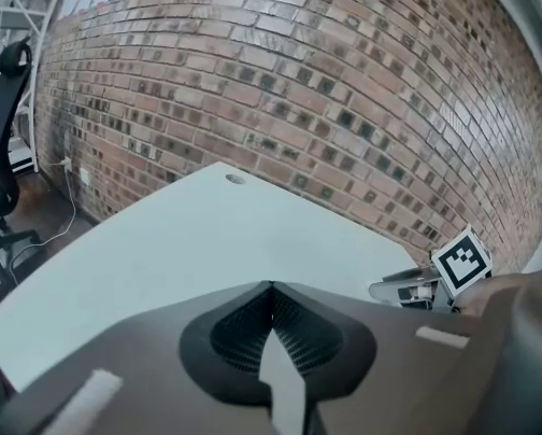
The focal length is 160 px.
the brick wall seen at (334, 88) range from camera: 14.6 in
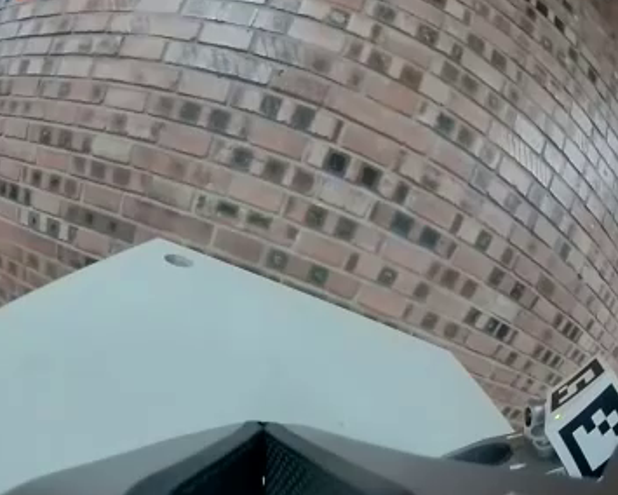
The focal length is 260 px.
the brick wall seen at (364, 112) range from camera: 21.4 in
